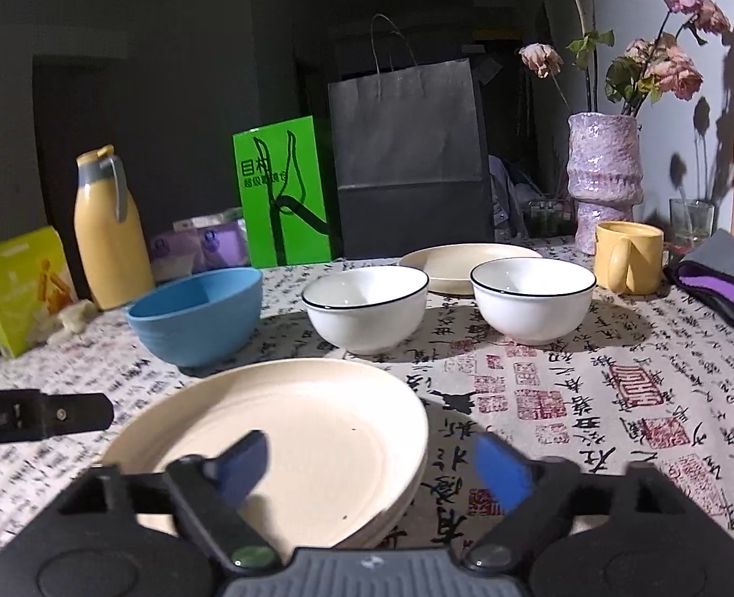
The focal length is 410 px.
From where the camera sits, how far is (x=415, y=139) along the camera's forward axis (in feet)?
2.06

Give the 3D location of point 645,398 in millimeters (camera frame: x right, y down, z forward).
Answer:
(205, 68, 240)

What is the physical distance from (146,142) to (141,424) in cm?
350.8

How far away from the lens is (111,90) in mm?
2774

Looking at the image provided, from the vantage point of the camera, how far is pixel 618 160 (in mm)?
535

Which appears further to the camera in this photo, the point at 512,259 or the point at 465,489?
the point at 512,259

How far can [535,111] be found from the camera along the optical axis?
276.6cm

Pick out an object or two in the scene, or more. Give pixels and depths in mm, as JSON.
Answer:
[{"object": "black paper bag", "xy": [406, 162], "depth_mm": 646}, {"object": "yellow mug", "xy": [629, 257], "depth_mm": 411}, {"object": "blue bowl", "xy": [196, 314], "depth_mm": 333}]

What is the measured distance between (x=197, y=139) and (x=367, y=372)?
10.630 feet

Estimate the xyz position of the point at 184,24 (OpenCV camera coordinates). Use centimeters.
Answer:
(-150.5, -232.6, 254.9)

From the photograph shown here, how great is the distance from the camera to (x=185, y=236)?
82.0cm

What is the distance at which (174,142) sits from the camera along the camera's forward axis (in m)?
2.91

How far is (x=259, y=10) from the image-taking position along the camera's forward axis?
2.58 meters

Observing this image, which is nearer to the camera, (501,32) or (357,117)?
(357,117)

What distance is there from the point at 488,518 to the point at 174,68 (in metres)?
3.64

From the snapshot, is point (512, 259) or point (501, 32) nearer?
point (512, 259)

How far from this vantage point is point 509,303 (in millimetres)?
312

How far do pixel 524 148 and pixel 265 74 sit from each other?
6.971ft
